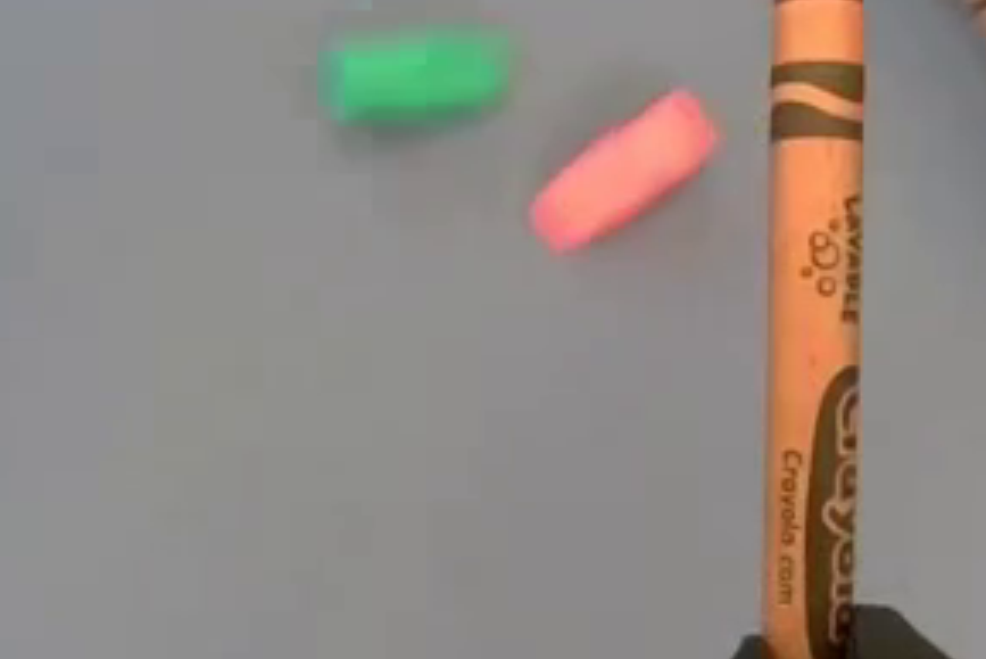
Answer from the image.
Prompt: Dragging both straight at the camera, does the brown crayon at 817,124 reach it before the pink stub at 649,155?
Response: yes

Prompt: Say the brown crayon at 817,124 is blown rightward. Does it drift toward the edge or the middle of the image?
Response: the edge

Prompt: If I'm facing the camera, should I look to my left or right of the brown crayon at 817,124 to find the pink stub at 649,155?
Response: right

Prompt: Starting at the camera, which would the arm touch after the longer straight move, the pink stub at 649,155 or the brown crayon at 817,124?
Response: the pink stub

Prompt: To slide the pink stub at 649,155 toward the centre of the photo, which side of it should I push, left or right?
Response: right

